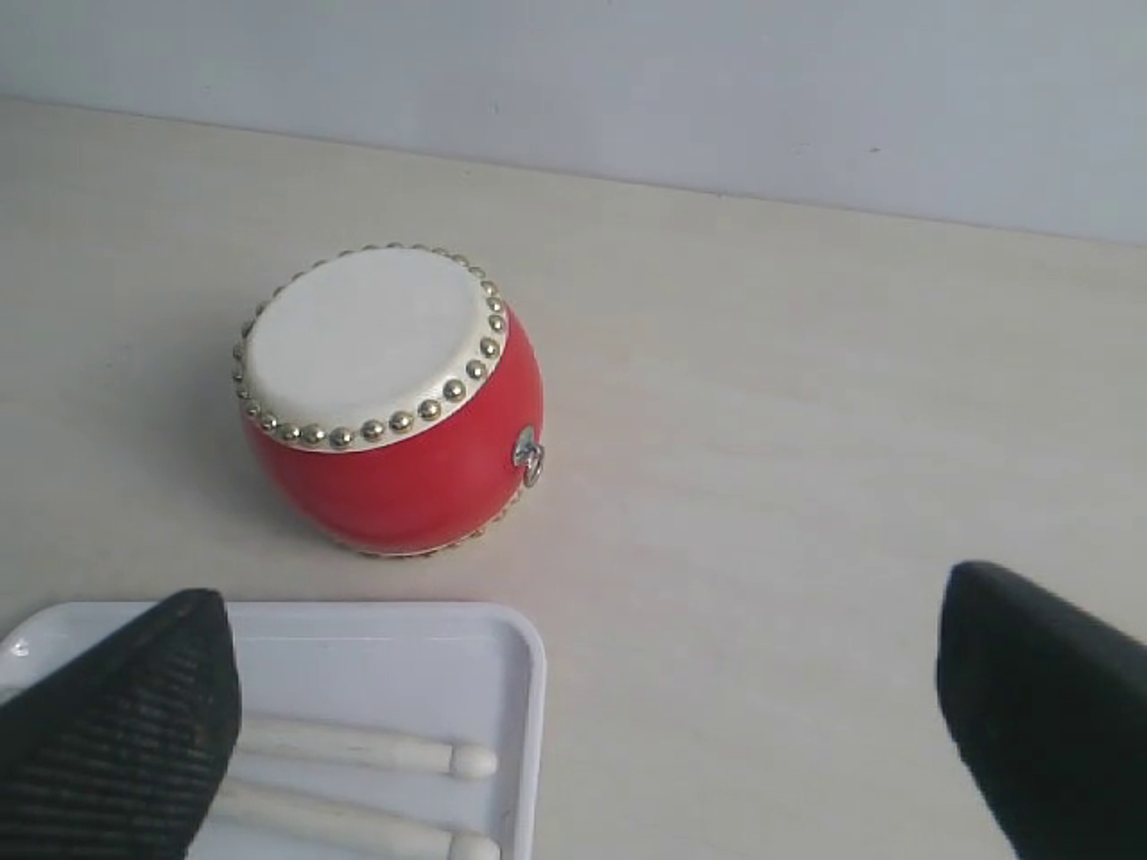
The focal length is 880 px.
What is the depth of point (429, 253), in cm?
42.1
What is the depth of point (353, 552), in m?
0.44
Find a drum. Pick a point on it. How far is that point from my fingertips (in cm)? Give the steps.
Where the fingertips would meet: at (582, 642), depth: about 12.0 cm
Drum: at (388, 380), depth: about 36.8 cm
Ahead = object depth - fingertip depth = 36.8 - 12.0 = 24.8 cm
Right of the fingertips: about -7.8 cm
Down from the fingertips: about -3.9 cm
Distance = sqrt(ahead^2 + right^2 + down^2) = sqrt(24.8^2 + (-7.8)^2 + (-3.9)^2) = 26.3 cm
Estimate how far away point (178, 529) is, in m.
0.47
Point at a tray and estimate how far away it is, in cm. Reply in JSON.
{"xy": [443, 670], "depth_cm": 39.4}
